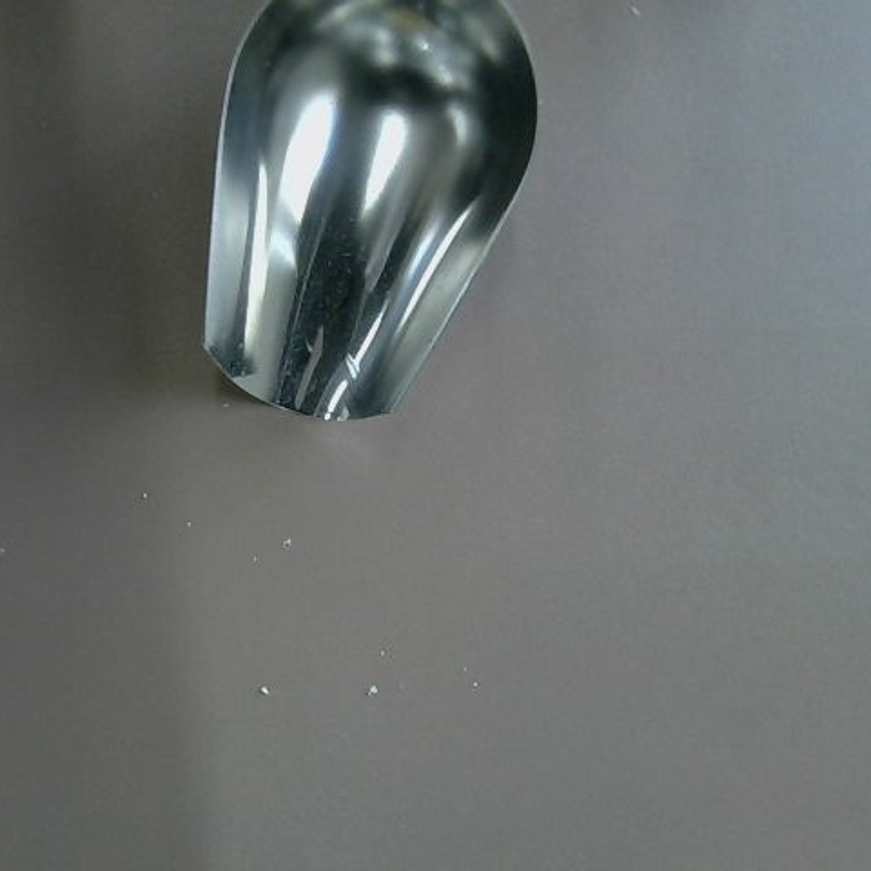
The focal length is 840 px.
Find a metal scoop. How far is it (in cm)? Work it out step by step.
Location: (380, 118)
Opposite edges: (214, 193), (504, 217)
Apparent size = sqrt((504 - 214)**2 + (217 - 193)**2) = 291 px
Real size ~ 9.3 cm
Depth = focal length * real size / apparent size = 840 * 9.3 / 291 = 26.8 cm
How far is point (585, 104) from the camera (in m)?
0.300
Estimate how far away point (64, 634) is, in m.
0.302
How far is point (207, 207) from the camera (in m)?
0.296
